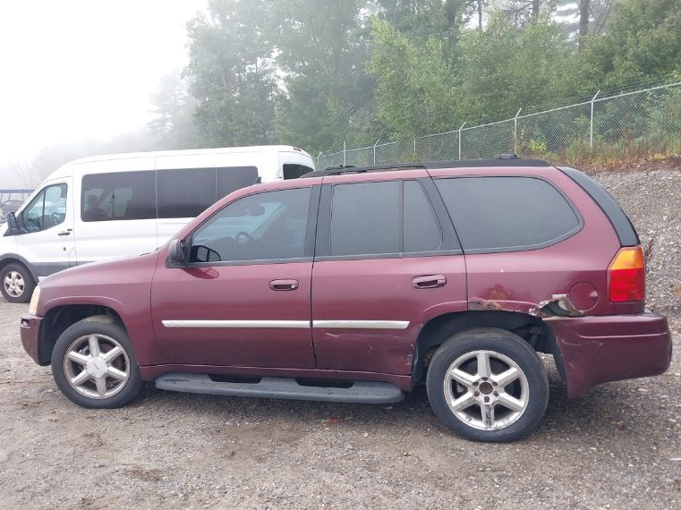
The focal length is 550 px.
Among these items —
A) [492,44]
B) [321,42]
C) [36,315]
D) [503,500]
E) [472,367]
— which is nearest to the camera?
[503,500]

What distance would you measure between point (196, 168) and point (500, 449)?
6713 millimetres

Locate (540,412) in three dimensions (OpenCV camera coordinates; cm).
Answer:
(122, 96, 339)

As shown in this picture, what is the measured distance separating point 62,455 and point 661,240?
8.42 metres

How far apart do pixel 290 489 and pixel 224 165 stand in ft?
21.1

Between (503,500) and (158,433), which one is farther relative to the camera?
(158,433)

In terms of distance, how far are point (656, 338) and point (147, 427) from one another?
338 centimetres

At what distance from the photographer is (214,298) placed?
391cm

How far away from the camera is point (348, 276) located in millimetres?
3647

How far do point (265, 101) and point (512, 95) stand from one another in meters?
29.7

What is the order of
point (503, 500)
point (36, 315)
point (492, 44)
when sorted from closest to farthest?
point (503, 500) → point (36, 315) → point (492, 44)

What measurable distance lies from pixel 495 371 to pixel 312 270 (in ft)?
4.39

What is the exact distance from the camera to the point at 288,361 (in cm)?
383

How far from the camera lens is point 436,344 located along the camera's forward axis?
3692 mm

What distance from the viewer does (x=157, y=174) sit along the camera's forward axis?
8760 mm

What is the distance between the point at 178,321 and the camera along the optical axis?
399cm

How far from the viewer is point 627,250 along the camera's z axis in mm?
3293

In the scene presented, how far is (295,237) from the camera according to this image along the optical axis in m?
3.90

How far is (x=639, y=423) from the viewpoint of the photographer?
3.72m

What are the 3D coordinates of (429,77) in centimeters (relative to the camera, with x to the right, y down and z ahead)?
(302, -607, 1906)

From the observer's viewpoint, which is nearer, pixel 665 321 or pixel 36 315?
pixel 665 321

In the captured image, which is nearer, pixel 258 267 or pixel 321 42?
pixel 258 267

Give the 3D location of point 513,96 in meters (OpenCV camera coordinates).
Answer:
(5.70, -5.25, 18.49)
